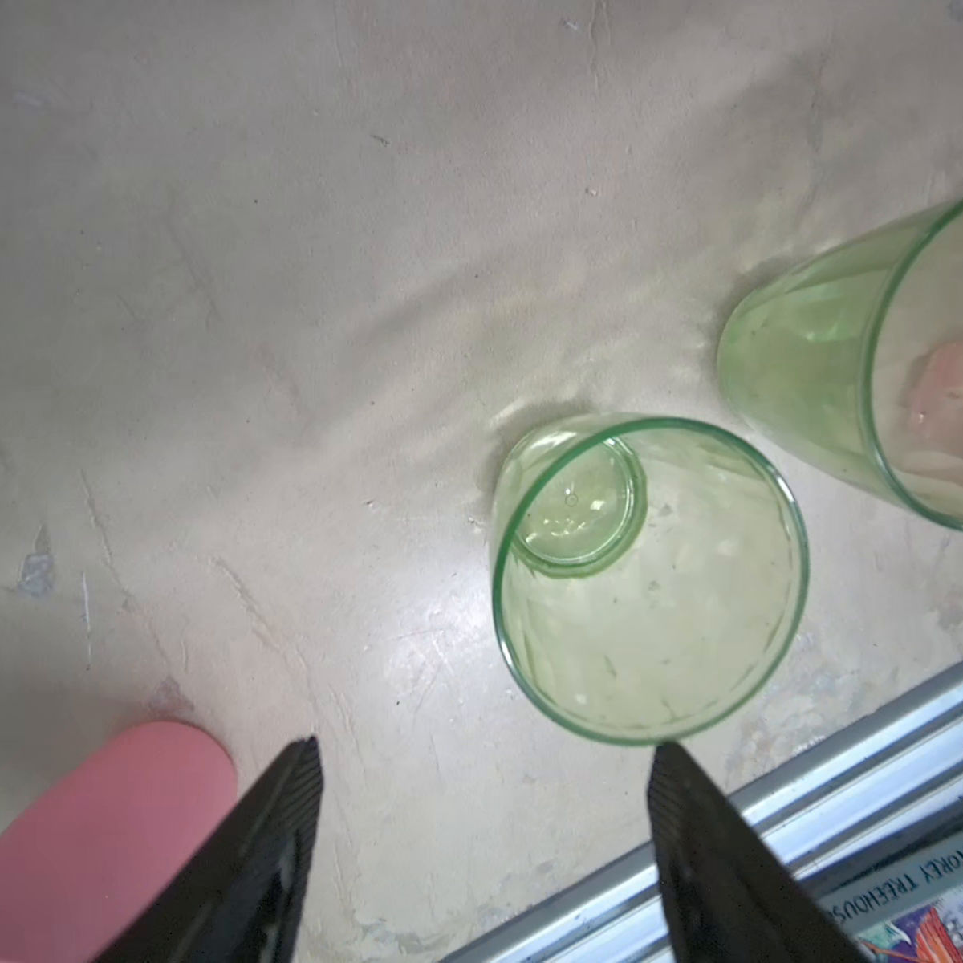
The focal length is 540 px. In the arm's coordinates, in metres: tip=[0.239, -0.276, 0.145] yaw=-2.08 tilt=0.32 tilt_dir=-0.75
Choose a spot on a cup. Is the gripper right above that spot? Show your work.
Cup: at (649, 543)
Going straight down, the gripper lands at: (451, 543)
Gap right in the image ≈ 0.084 m
Gap up in the image ≈ -0.001 m
Image right, in the arm's axes = (cos(yaw), sin(yaw)) = (cos(-2.08), sin(-2.08)) = (-0.487, -0.873)
Image up, in the arm's axes = (-sin(yaw), cos(yaw)) = (0.873, -0.487)
Move = gap right * image right + gap up * image up = 0.084 * (-0.487, -0.873) + (-0.001) * (0.873, -0.487) = (-0.042, -0.073) m
New position = tip + move = (0.239, -0.276) + (-0.042, -0.073) = (0.197, -0.349) m
Length of the move = sqrt((-0.042)^2 + (-0.073)^2) = 0.084 m
Lined up (within 0.02 m)? 0.084 >= 0.02, so no
